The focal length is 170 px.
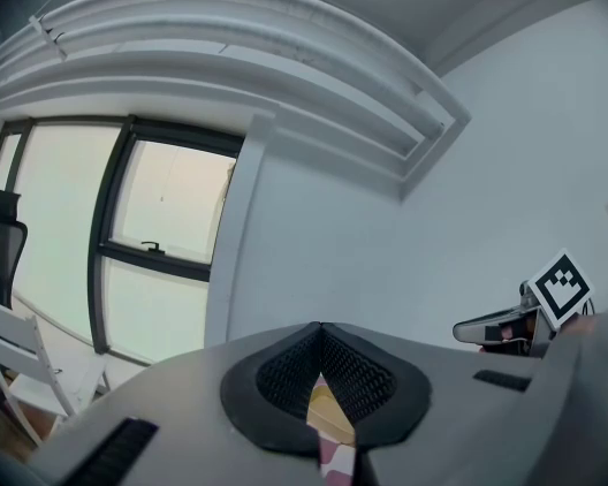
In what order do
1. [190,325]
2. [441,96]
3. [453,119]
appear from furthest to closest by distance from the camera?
1. [190,325]
2. [453,119]
3. [441,96]

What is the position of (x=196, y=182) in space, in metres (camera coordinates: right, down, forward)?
(-0.673, -0.368, 0.964)

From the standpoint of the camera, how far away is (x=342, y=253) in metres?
0.94

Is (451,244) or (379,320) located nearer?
(451,244)

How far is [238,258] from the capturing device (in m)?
0.80

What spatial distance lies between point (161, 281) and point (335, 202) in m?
1.17

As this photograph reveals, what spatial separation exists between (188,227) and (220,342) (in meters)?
0.69

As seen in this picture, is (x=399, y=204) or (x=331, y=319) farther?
(x=399, y=204)

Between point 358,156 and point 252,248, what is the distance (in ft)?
2.64

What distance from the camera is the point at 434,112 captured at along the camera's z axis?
2.554 ft

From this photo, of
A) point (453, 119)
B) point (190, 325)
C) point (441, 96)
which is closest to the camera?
point (441, 96)

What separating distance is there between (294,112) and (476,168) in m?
0.99

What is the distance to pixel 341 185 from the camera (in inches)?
36.41

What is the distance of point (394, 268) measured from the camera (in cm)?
102.5

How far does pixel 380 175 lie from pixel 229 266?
3.303 ft

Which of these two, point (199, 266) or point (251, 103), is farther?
point (199, 266)

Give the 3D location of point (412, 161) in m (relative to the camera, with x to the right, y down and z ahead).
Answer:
(0.727, -0.549, 0.973)

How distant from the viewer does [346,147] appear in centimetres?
92.5

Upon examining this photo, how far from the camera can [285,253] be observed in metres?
0.86

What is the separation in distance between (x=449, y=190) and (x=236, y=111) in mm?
1184

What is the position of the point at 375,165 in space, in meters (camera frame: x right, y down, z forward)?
(0.451, -0.494, 0.985)

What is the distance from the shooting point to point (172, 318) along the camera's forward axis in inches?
37.46

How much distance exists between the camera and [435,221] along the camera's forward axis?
0.78 m
